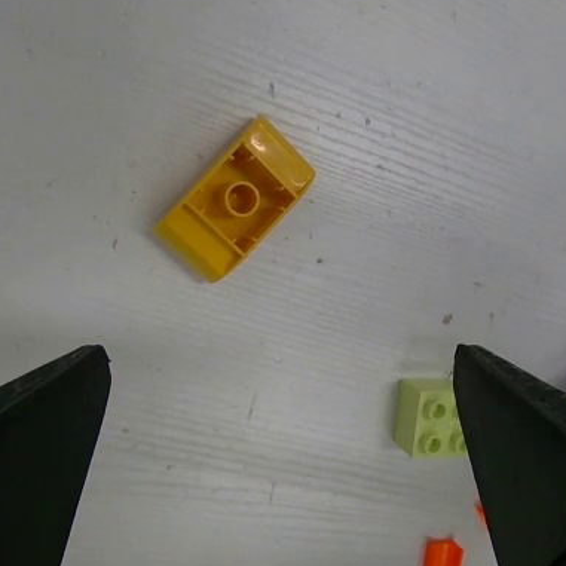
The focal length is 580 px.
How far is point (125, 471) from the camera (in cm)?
24.1
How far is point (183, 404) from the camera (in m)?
0.244
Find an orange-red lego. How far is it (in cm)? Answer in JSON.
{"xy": [441, 553], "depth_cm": 29.1}
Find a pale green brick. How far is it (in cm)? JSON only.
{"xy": [425, 416], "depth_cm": 25.8}
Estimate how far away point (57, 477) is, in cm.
12.0
